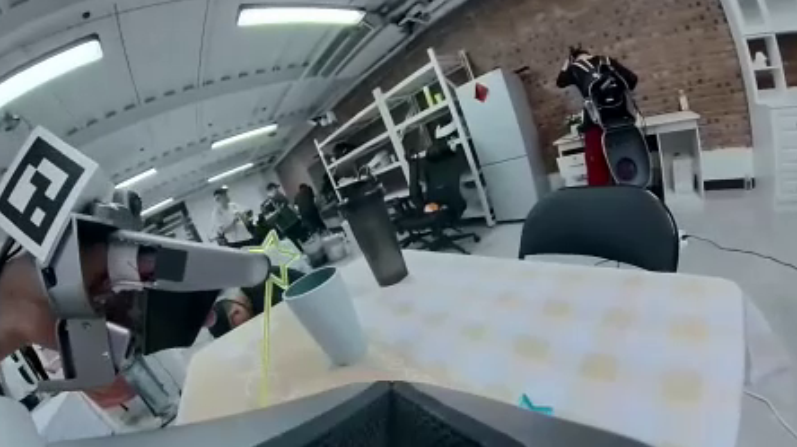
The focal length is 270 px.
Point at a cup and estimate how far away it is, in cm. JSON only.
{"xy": [318, 297], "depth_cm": 30.5}
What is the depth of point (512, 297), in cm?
35.0
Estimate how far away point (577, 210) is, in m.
0.63
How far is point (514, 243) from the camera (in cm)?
231.4
